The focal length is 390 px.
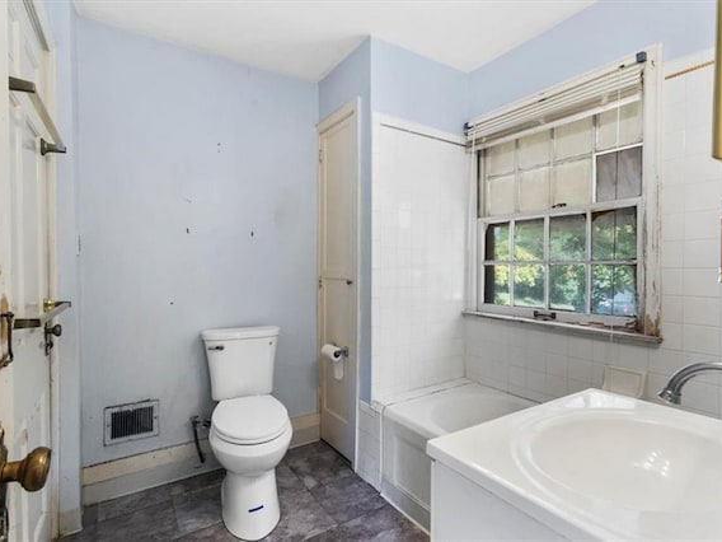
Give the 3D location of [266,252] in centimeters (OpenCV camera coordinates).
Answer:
(-59, -12, 244)

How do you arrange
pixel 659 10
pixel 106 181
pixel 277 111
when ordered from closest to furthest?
pixel 659 10
pixel 106 181
pixel 277 111

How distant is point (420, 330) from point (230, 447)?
1.21m

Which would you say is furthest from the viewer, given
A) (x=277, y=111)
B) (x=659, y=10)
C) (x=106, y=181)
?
(x=277, y=111)

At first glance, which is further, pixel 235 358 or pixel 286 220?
pixel 286 220

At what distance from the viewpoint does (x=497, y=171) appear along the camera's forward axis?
2454 millimetres

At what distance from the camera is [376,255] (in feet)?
7.14

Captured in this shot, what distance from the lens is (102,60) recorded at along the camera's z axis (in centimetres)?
198

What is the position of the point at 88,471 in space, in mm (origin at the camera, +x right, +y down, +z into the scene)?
(-1356, 994, 1946)

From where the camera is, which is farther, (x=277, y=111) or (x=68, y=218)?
(x=277, y=111)

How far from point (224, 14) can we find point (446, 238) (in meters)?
1.70

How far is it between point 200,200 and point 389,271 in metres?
1.15

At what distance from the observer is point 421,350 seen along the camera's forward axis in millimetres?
2365

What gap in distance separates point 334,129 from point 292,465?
2032mm

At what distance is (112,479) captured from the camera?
1.99 m

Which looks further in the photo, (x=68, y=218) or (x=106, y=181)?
(x=106, y=181)

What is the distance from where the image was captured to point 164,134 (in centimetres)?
213

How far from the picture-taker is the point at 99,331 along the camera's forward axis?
1980 mm

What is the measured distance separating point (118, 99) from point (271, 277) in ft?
4.04

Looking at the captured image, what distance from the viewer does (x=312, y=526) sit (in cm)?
177

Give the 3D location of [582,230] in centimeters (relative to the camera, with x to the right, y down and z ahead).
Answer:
(115, -21, 205)

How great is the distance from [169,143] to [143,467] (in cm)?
174

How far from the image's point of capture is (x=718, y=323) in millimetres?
1512
